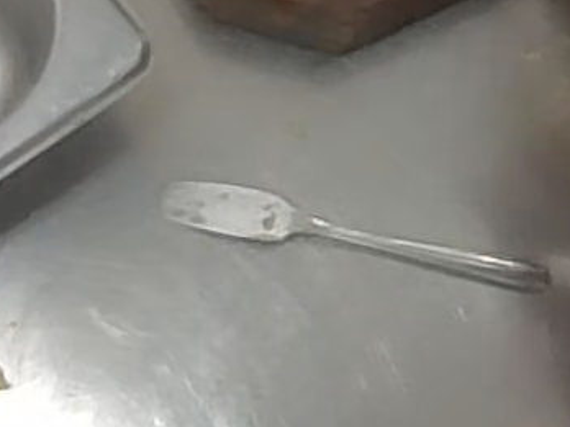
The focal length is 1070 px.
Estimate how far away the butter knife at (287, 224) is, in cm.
37.9
